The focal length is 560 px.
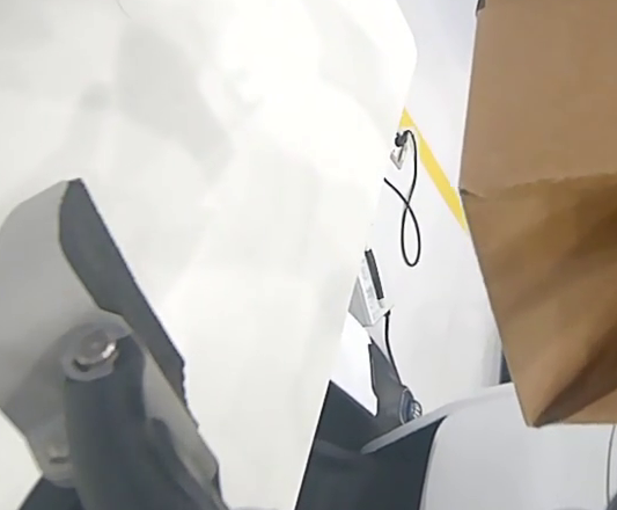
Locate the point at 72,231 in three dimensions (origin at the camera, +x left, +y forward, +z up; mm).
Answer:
(39, 102, 4)

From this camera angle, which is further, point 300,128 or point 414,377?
point 414,377

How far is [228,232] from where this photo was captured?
1.289ft

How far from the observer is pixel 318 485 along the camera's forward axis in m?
0.767

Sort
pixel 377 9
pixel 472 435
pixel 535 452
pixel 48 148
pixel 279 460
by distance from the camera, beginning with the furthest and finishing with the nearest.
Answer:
pixel 377 9
pixel 472 435
pixel 535 452
pixel 279 460
pixel 48 148

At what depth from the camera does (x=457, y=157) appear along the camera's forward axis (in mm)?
2266

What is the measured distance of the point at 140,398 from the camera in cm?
8.3

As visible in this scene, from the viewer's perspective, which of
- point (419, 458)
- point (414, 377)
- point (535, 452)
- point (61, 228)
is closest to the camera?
point (61, 228)

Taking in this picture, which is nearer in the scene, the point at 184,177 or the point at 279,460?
the point at 184,177

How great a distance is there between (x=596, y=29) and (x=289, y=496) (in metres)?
0.397

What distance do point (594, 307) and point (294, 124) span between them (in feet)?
1.221

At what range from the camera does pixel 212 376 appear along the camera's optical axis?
37.4 cm

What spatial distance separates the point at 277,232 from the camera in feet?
1.428

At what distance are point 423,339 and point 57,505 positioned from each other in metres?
1.846

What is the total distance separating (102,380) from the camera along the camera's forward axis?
82mm

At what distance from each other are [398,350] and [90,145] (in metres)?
1.522

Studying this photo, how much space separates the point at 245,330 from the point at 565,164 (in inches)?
13.32

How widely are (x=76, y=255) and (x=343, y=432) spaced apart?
83.5 cm

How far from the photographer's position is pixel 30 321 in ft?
0.288

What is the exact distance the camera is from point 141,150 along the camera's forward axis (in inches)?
13.42

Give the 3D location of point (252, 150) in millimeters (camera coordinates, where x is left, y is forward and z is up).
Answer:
(41, 419, 77)

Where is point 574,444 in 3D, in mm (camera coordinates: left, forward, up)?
(-218, 441, -159)

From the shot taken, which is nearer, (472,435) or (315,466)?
(472,435)
